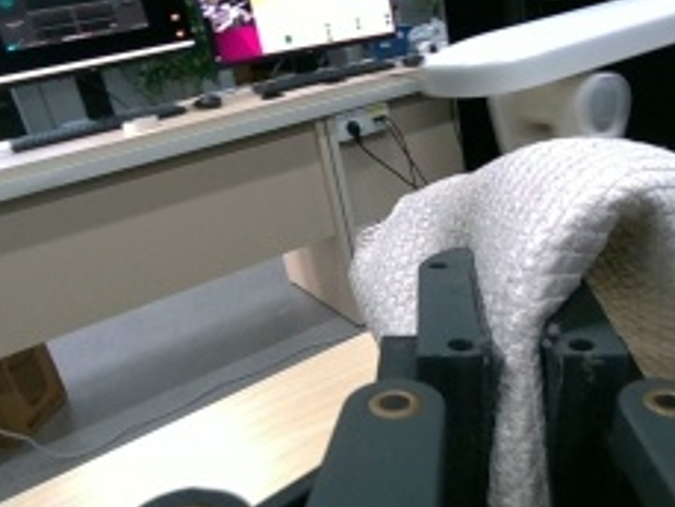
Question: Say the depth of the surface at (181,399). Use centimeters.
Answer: approximately 196.8cm

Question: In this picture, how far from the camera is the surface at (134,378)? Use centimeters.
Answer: approximately 214.8cm

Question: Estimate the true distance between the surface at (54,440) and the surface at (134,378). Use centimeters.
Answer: approximately 30.2cm

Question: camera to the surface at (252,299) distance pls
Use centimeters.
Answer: approximately 253.6cm

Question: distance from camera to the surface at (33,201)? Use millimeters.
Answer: approximately 1589mm

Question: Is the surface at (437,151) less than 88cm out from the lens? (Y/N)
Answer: N

